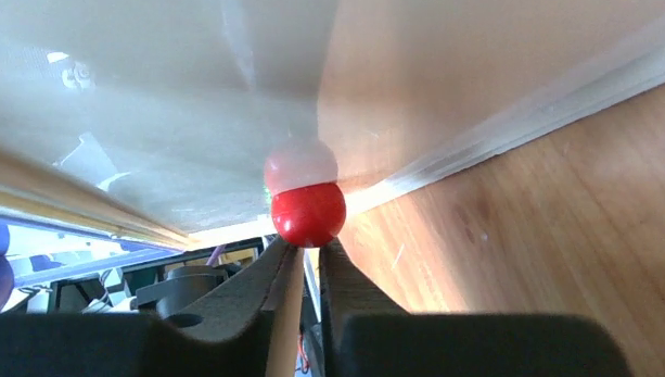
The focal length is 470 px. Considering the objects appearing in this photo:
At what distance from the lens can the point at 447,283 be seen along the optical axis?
14.2 centimetres

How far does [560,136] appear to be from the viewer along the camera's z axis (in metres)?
0.082

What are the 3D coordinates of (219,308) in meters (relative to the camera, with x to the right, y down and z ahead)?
(-0.019, 0.020, 0.079)

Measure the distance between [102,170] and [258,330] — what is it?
45mm

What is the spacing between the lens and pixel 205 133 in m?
0.076

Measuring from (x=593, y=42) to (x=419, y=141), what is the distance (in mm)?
41

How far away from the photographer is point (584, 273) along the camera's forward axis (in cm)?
8.4

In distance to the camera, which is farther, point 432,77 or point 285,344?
point 285,344

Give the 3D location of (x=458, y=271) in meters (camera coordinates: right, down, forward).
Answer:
(0.036, 0.023, 0.133)

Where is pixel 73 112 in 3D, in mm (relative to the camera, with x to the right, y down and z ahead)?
(-35, -10, 61)

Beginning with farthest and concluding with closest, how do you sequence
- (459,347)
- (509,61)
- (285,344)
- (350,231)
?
(350,231), (285,344), (509,61), (459,347)

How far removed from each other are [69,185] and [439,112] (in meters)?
0.073

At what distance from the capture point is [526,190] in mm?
95

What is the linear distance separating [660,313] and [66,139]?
0.092 meters

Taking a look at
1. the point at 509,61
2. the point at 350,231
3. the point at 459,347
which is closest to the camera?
the point at 459,347

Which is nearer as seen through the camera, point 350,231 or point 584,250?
point 584,250

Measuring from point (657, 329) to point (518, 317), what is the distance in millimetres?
52

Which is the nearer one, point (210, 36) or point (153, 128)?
point (210, 36)

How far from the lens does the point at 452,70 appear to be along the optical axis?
0.064 m

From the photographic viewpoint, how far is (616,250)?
7.5 centimetres

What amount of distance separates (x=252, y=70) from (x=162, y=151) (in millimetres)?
33

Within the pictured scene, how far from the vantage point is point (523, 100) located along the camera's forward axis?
7.7 centimetres

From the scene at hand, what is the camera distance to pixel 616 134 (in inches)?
2.78
